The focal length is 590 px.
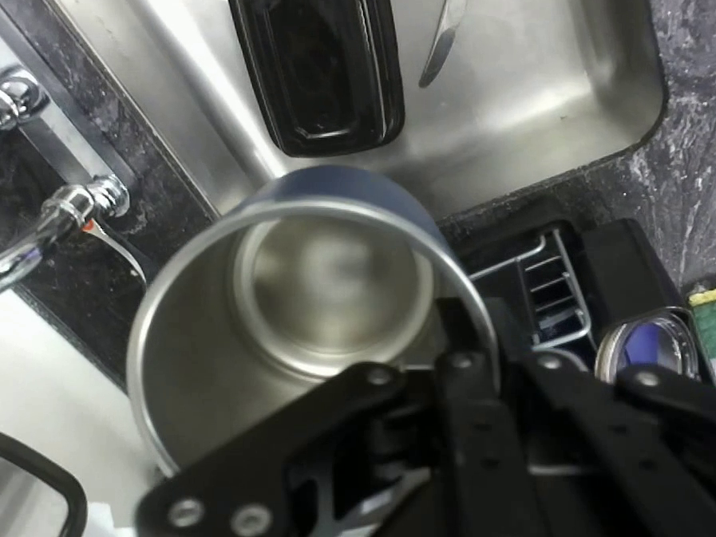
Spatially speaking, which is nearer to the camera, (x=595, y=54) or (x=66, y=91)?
(x=66, y=91)

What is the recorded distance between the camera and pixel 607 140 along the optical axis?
0.505 meters

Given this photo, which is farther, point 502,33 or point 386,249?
point 502,33

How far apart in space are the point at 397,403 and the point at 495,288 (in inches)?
14.30

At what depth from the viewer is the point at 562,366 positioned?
0.126m

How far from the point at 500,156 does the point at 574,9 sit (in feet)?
0.481

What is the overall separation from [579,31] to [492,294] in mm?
275

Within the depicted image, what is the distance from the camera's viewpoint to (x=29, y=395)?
519mm

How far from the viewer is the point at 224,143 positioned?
0.616 meters

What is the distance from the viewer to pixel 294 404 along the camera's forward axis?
11.1 cm

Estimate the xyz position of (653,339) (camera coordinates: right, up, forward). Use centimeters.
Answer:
(20.1, -4.8, 39.5)

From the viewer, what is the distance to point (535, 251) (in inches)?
18.33

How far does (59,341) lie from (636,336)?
1.609ft

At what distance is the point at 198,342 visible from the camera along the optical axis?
0.191m

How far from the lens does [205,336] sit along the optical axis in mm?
196

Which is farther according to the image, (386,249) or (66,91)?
(66,91)

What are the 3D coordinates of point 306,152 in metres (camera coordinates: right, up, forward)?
(-0.053, 0.121, 0.610)

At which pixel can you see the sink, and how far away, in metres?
[538, 129], 0.579 metres
